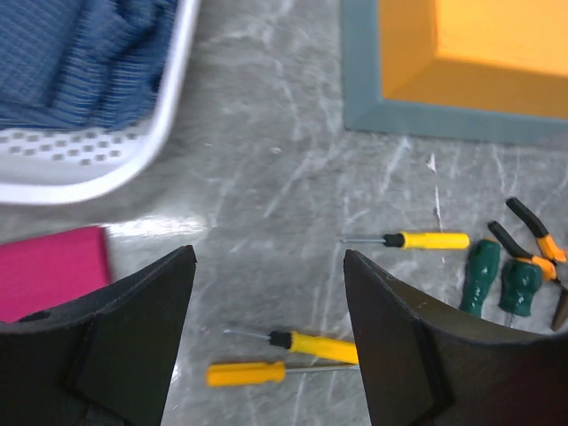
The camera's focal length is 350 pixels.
[request] From the middle of the image, which direction, right or left, should a sideways sweep go so that it meets the pink cloth at (49, 271) on its way to the border?
Options: left | right
[reply] left
[request] For the part of the yellow-orange box at (479, 53) to be kept by the crop, which half of the frame should be trimmed off, right or left?
Options: right | left
[reply] left
[request] If you stood where the camera is, facing the same way, which way, right or left, would you turn your head to look straight at the pink cloth at (49, 271)?
Options: right | left
[reply] left
